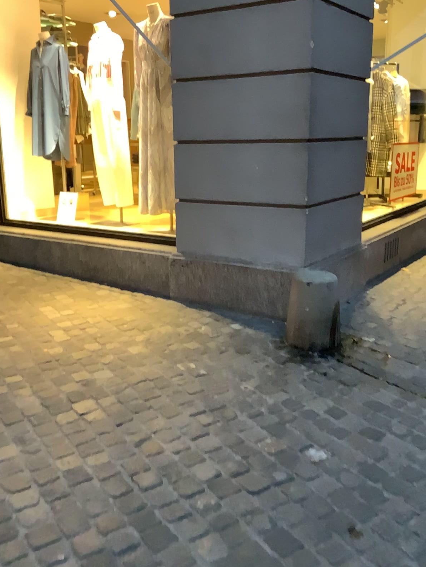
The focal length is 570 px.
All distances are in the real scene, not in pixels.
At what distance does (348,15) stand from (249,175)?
50.7 inches

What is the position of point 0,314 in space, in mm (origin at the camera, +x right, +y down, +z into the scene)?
(-1425, 208, 3840)

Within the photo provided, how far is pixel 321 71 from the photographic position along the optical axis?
363cm

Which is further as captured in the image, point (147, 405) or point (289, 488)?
point (147, 405)

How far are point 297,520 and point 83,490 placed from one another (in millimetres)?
766

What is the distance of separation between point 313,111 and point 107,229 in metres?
2.02

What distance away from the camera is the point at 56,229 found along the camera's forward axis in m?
4.95

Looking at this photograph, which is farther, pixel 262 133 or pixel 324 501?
pixel 262 133

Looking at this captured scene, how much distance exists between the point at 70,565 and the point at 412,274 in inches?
158

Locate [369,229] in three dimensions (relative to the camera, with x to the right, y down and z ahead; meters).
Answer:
(1.36, -0.47, 4.95)

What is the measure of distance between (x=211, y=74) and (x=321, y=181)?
1010mm

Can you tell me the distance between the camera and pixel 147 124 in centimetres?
450

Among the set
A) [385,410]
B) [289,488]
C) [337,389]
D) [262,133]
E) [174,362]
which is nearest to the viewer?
[289,488]

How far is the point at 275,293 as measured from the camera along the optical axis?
12.3ft

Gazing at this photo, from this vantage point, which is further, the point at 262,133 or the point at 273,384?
the point at 262,133

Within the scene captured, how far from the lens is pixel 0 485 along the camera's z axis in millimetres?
2116

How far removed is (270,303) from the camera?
378cm

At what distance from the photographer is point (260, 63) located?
347 centimetres

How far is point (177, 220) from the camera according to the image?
13.5ft

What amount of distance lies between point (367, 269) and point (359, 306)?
61 centimetres

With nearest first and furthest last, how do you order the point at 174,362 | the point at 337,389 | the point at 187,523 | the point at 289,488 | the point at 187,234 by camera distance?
the point at 187,523 → the point at 289,488 → the point at 337,389 → the point at 174,362 → the point at 187,234

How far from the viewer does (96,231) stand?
4.77 m

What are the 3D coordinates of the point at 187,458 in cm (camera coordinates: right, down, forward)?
(-10, 70, 230)
